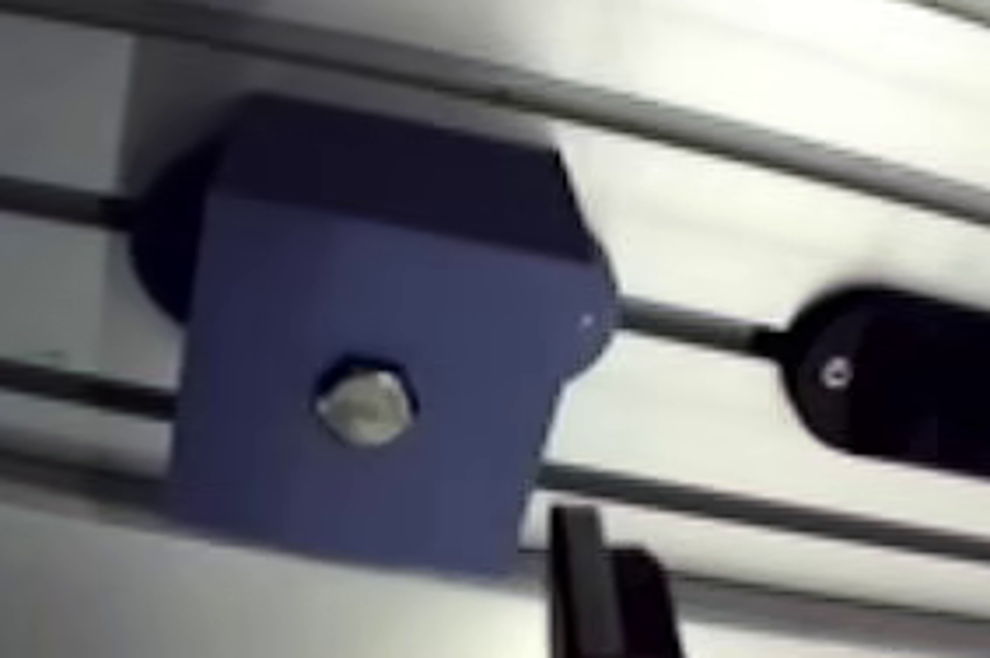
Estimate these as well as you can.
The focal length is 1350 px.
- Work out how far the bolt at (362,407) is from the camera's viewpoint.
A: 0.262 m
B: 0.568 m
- A
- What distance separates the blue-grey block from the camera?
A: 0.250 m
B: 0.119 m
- A
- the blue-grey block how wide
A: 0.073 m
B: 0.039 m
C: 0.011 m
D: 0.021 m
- A
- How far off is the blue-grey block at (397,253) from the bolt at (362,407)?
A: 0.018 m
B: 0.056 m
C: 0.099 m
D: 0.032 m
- D
